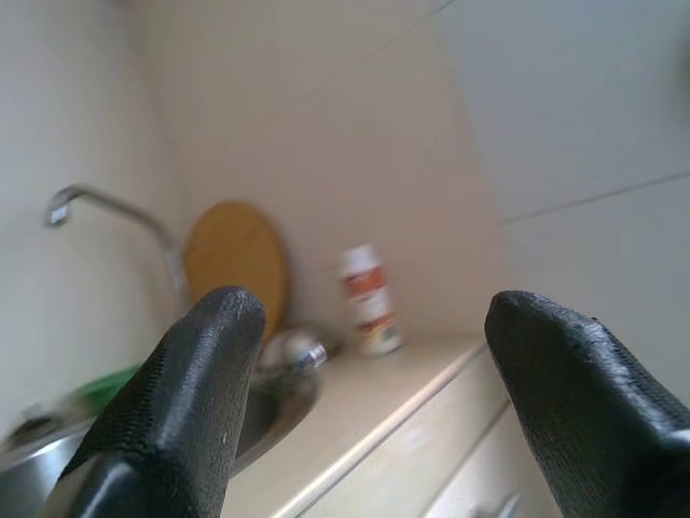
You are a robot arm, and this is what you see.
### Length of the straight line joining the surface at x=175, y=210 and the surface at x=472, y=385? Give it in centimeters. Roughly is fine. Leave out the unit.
66

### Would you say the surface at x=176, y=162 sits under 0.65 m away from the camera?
Nope

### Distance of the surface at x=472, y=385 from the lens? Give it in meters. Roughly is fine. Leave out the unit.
0.39

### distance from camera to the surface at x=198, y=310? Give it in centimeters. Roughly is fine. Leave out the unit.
8

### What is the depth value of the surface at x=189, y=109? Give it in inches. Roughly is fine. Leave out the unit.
33

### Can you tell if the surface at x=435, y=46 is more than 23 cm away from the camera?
Yep

